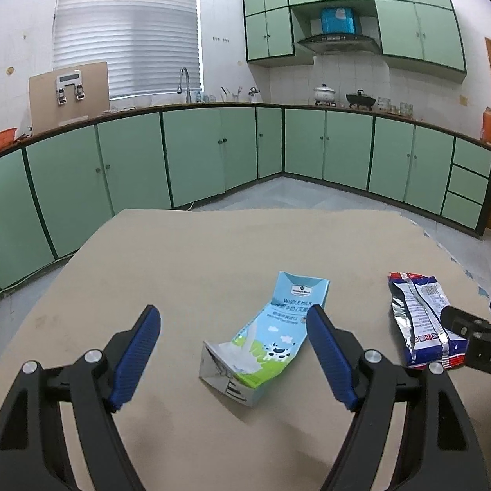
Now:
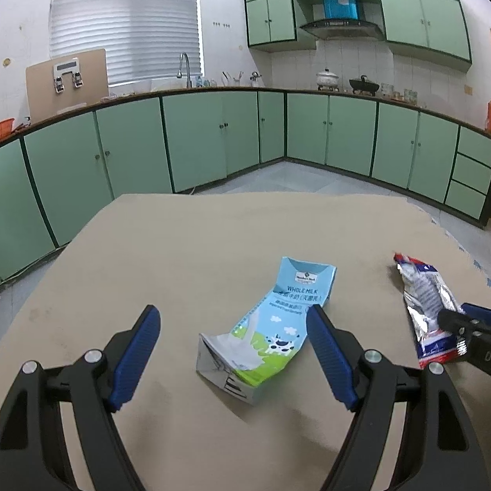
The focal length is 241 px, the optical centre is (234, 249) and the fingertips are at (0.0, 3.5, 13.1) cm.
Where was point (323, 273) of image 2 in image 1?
[317, 286]
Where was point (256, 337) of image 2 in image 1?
[255, 345]
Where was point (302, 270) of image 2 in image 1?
[297, 284]
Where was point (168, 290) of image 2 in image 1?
[169, 300]
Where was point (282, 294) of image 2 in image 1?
[279, 306]
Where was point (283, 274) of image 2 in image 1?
[280, 288]
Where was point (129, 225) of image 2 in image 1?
[132, 241]
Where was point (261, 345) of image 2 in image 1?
[260, 352]
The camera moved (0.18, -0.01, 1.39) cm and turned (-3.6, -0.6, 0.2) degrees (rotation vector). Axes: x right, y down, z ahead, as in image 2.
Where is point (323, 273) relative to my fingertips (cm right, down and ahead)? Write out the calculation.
Match in image 1: (317, 286)
Lens distortion: small
Corrected for the turn = (317, 286) rotated by (3.6, 0.6, -0.2) degrees = (319, 270)
Parallax in x = 319 - 323 = -4 px, too small to triangulate
Depth by eye ≈ 17.6 cm
Right of the camera ≈ 6.8 cm
Down from the camera ≈ 1.9 cm
From the fingertips = (right, down, depth) - fingertips = (6.8, 1.9, 17.6) - (0.0, 3.5, 13.1) = (6.8, -1.6, 4.5) cm
Between the fingers? no
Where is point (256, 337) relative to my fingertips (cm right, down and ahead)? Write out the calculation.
Match in image 1: (255, 345)
Lens distortion: small
Corrected for the turn = (255, 345) rotated by (3.6, 0.6, -0.2) degrees = (257, 328)
Parallax in y = 328 - 337 = -9 px, too small to triangulate
Depth by eye ≈ 15.4 cm
Right of the camera ≈ 1.5 cm
Down from the camera ≈ 5.9 cm
From the fingertips = (right, down, depth) - fingertips = (1.5, 5.9, 15.4) - (0.0, 3.5, 13.1) = (1.5, 2.4, 2.3) cm
Between the fingers? no
